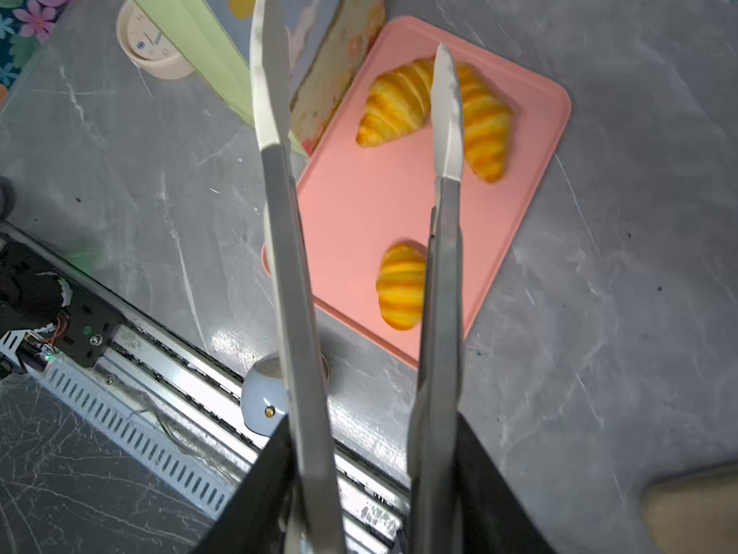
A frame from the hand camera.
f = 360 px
1. In the image, is the ridged croissant at (397, 107) up or down from the pink tray at (366, 191)?
Up.
2. Does the ridged croissant at (397, 107) have to shift right to be in line with the gripper, which stays put? Answer yes or no.
No.
